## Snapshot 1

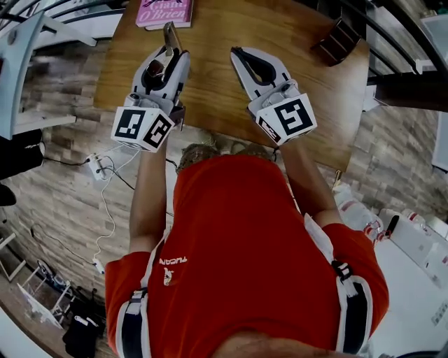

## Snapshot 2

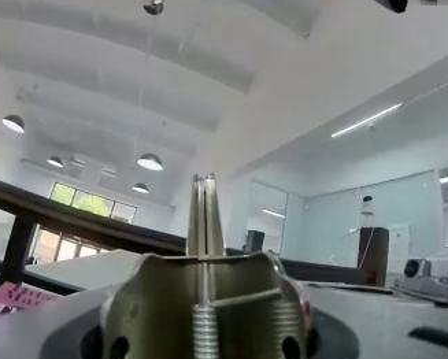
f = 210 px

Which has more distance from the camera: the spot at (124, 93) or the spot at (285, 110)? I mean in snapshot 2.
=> the spot at (124, 93)
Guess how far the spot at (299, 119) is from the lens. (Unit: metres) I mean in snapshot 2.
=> 2.03 m
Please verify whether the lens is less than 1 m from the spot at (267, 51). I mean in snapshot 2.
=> no
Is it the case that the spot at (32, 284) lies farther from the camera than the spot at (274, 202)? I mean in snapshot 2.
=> no
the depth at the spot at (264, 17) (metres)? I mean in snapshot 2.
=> 2.02 m
